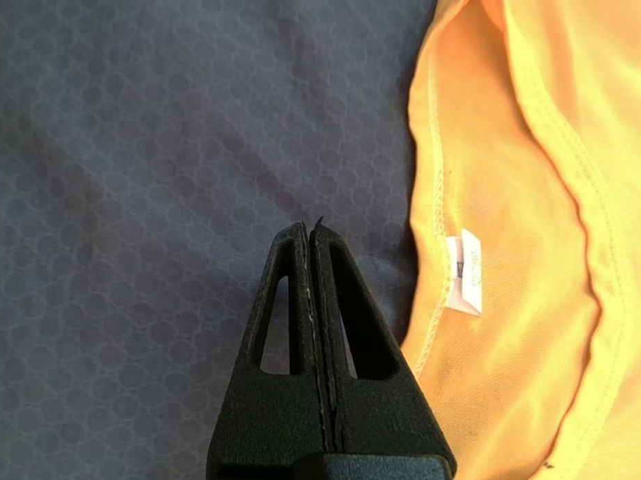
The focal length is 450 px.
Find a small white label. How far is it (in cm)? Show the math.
Position in the image: (464, 246)
Edge pixels: (464, 229), (464, 311)
Span in pixels = 311 - 229 = 82 px
Actual span ≈ 2.7 cm
Depth = focal length · actual span / span in pixels = 450 · 2.7 / 82 = 14.8 cm
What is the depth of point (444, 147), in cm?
15.6
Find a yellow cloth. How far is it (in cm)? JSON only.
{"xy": [560, 102], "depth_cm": 15.7}
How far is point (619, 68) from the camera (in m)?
0.161
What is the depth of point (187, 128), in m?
0.144
